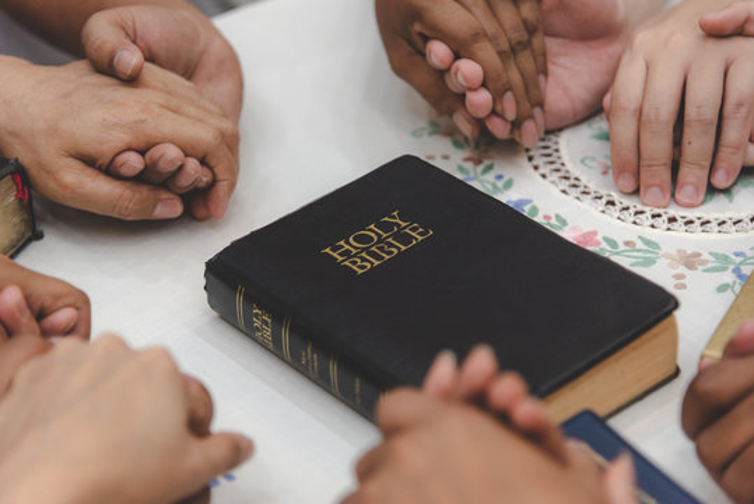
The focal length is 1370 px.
Guess how far the bible spine @ (293, 345) is from the lens. Tell me briefly.
It's roughly 55.7 centimetres from the lens.

